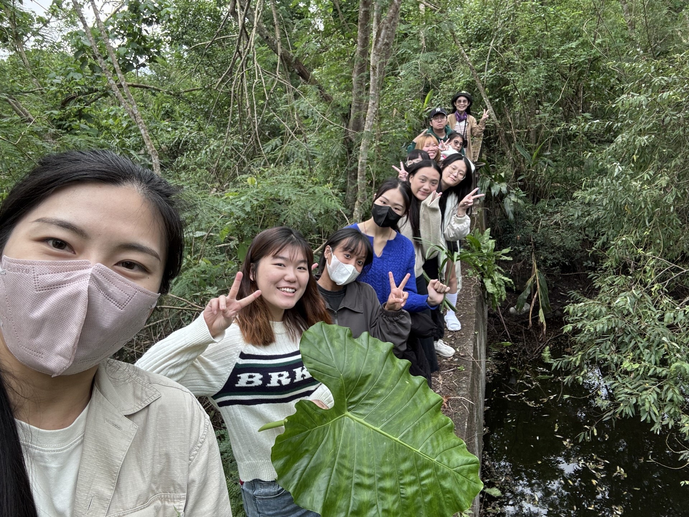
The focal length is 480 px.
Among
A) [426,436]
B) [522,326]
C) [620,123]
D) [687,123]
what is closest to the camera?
[426,436]

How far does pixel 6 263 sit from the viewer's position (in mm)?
827

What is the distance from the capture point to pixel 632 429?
4.85m

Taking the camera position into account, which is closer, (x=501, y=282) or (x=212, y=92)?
(x=501, y=282)

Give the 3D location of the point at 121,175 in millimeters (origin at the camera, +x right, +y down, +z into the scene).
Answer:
(-434, -162, 933)

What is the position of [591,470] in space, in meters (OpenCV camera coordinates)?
(2.25, 1.94, 4.37)

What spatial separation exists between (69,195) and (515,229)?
674 cm

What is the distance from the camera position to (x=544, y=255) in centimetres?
672

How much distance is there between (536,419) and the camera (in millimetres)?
5109

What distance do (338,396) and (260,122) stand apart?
3.80m

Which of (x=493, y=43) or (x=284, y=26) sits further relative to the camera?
(x=493, y=43)

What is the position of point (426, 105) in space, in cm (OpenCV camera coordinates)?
(116, -218, 680)

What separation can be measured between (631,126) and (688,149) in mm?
694

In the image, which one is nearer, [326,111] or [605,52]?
[326,111]

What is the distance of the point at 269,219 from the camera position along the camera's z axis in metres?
3.63

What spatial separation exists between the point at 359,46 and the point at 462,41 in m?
3.91

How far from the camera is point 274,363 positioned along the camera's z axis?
156 centimetres

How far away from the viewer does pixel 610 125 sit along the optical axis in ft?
22.4

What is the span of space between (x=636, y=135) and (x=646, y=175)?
0.44 metres

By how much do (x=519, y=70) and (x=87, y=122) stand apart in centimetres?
565

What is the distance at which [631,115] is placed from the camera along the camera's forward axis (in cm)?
461

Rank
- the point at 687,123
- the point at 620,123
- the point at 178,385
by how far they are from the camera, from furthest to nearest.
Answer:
the point at 620,123, the point at 687,123, the point at 178,385

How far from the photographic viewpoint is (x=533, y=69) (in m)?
6.61
